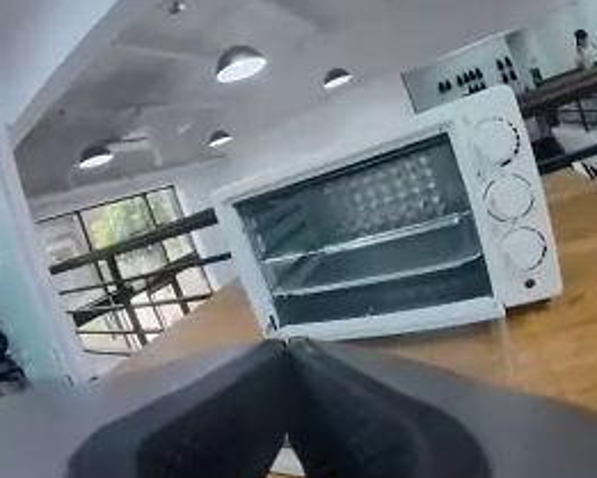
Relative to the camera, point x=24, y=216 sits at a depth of 2.16m.
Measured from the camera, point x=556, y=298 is 0.39m away.
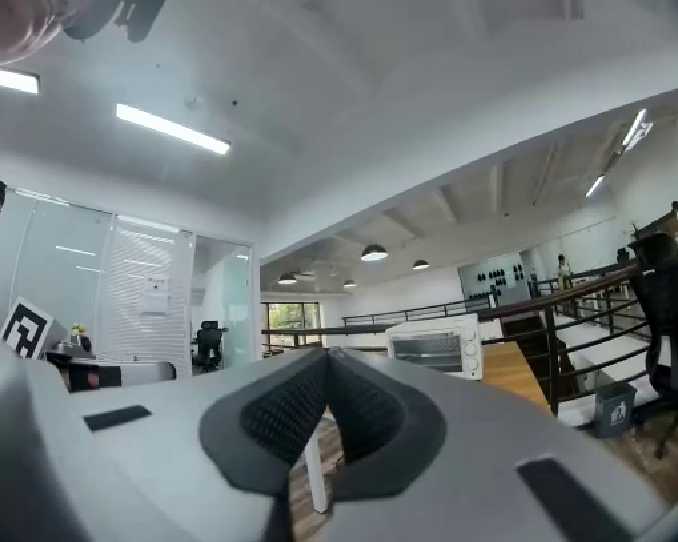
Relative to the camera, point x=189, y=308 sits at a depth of 2.23m.
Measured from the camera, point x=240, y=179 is 3.17m away.
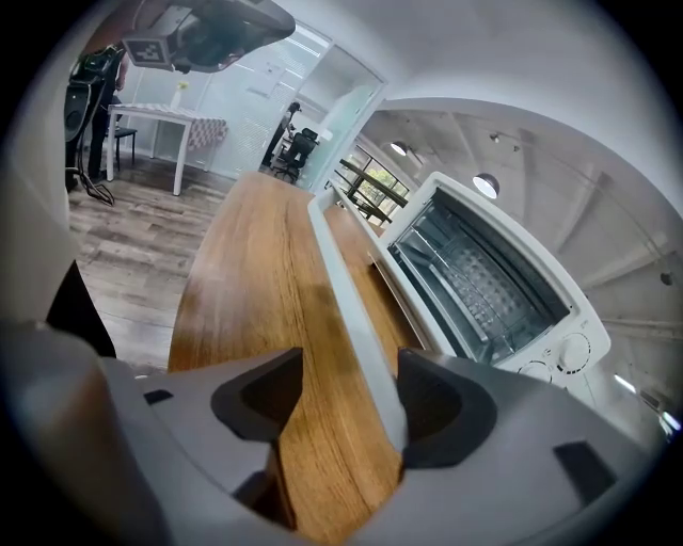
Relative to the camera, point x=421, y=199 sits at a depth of 0.31m.
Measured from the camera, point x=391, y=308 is 0.33m away.
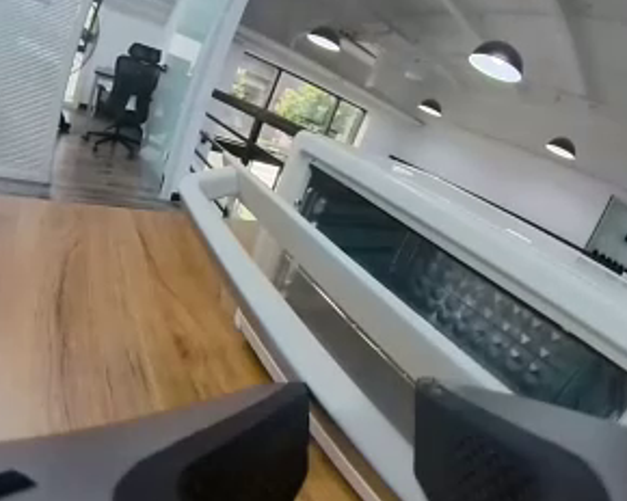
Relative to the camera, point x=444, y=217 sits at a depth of 0.20m.
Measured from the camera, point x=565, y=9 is 2.64m away.
